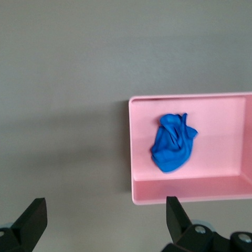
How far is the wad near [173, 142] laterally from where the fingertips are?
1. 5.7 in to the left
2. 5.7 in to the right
2
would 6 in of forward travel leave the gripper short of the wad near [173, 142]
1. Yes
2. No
1
